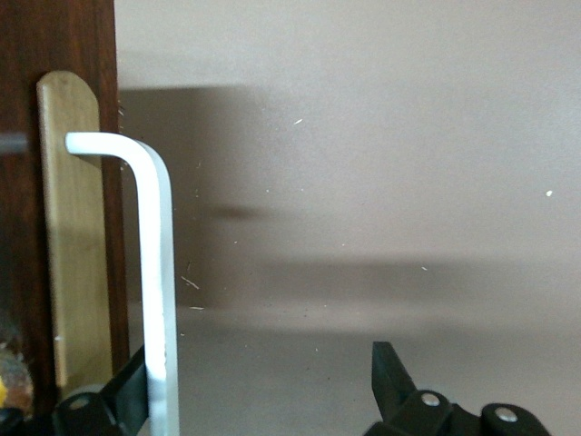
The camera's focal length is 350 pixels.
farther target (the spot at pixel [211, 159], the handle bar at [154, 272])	The spot at pixel [211, 159].
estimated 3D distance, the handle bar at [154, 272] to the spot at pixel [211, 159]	17 cm.
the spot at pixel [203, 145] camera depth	27 cm.
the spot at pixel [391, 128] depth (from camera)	26 cm.
